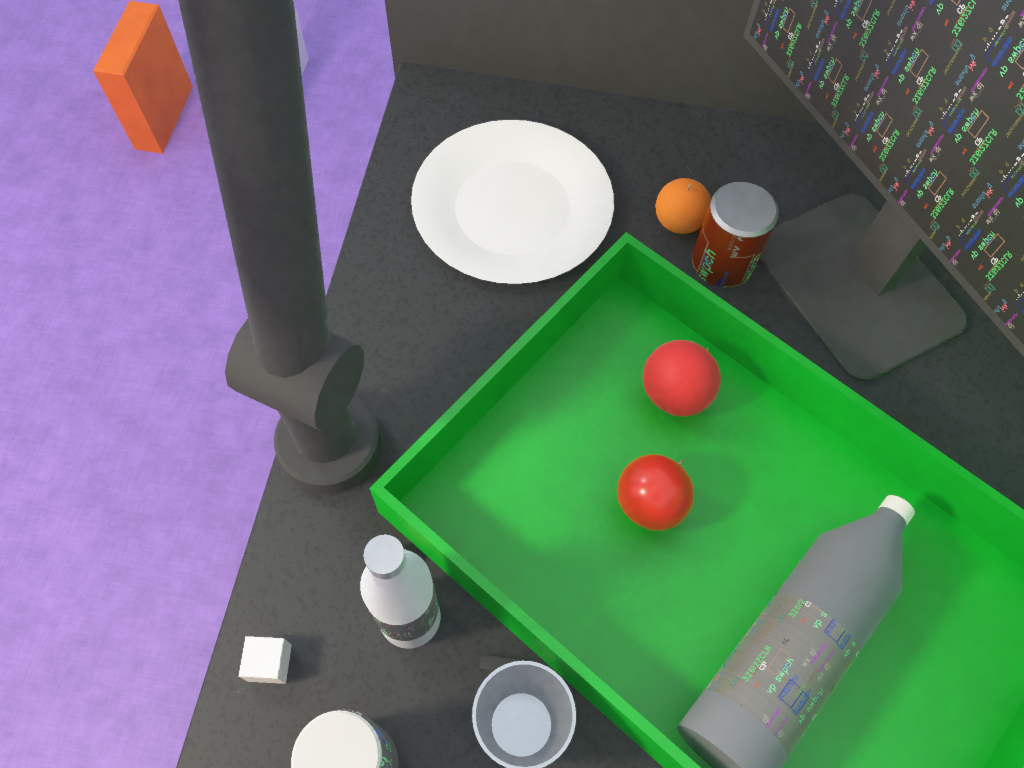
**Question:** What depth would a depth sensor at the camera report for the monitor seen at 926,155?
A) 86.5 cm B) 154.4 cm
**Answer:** A) 86.5 cm

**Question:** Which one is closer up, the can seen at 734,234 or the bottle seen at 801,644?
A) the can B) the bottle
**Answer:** B) the bottle

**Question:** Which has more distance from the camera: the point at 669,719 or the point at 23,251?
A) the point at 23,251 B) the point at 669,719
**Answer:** A) the point at 23,251

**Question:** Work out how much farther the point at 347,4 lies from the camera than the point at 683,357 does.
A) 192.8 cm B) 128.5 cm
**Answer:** B) 128.5 cm

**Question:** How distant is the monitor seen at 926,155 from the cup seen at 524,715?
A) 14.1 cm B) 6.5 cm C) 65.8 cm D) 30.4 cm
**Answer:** C) 65.8 cm

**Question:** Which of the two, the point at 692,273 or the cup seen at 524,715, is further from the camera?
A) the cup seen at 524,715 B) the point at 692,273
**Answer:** B) the point at 692,273

